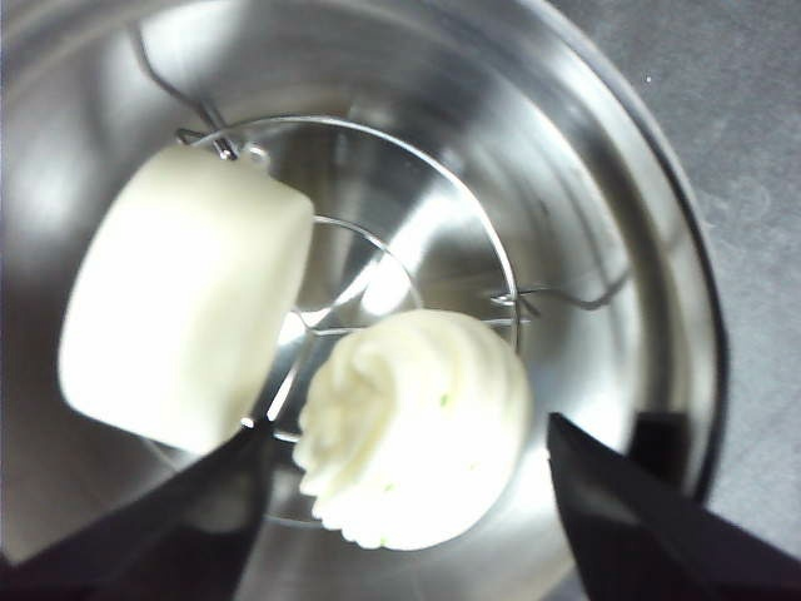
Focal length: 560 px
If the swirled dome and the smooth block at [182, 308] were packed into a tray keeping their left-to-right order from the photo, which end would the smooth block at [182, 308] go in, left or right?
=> left
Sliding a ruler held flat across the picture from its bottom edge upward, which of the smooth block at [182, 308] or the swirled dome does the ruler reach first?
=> the swirled dome
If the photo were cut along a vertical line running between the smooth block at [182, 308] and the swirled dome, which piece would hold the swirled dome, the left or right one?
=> right
